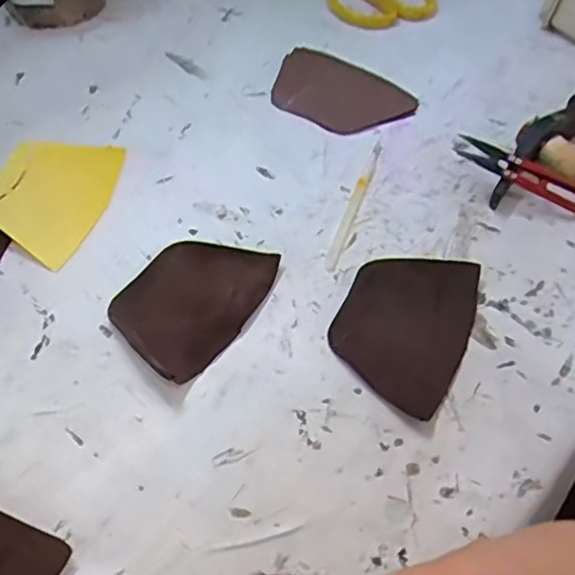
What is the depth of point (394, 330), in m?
0.343
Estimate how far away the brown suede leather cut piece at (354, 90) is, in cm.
48.9
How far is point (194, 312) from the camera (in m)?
0.347
